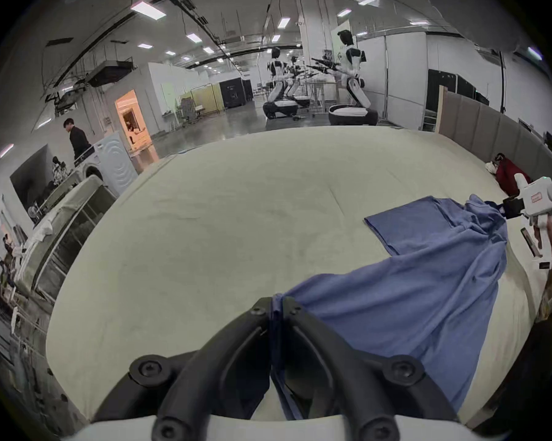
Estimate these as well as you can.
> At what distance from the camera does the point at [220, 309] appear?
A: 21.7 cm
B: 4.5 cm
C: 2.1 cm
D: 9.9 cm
A
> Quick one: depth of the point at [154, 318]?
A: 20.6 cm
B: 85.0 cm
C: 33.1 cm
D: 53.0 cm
A
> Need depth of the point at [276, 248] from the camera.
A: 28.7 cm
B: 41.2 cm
A
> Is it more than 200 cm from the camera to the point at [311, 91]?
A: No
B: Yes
B
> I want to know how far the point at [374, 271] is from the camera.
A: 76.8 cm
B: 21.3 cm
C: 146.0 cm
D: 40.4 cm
B
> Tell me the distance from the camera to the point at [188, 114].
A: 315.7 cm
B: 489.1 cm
B
